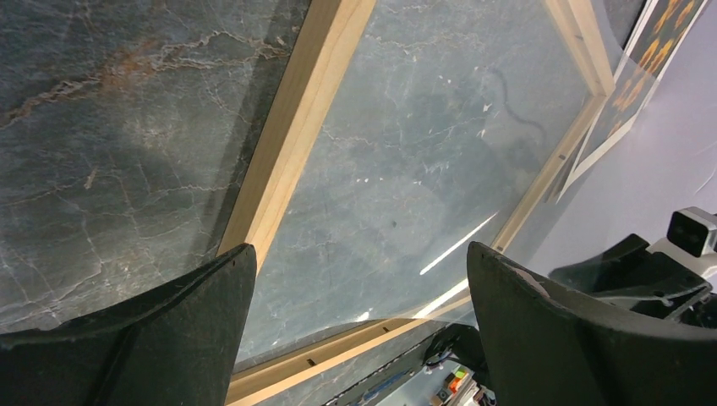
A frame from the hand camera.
How far does the camera sit from point (84, 203)? Answer in a sentence.
Along the camera's viewing axis, point (84, 203) is 11.8 centimetres out.

Tell me the distance from the viewpoint to point (689, 35). Answer in a sentence.
Point (689, 35) sits 65.9 centimetres from the camera.

Is it the case that point (205, 285) lies farther from the camera than point (440, 58)?
no

Say whether point (138, 134) is located less than 9 centimetres from the camera that shot this.
no

